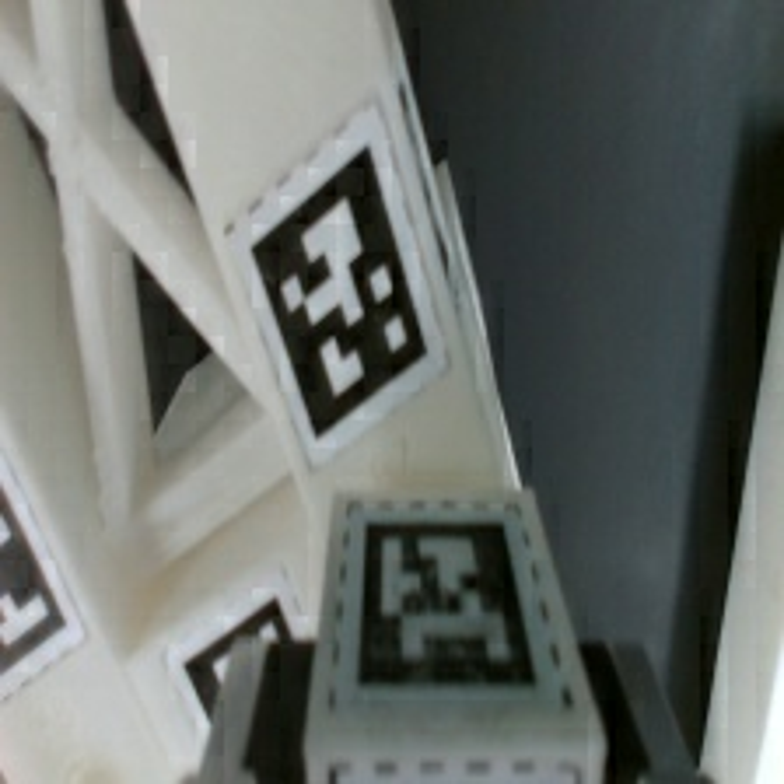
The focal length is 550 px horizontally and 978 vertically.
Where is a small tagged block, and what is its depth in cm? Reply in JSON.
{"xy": [446, 649], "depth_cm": 6.7}
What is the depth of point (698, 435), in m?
0.20
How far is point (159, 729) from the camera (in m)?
0.11
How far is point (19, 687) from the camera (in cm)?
10.9
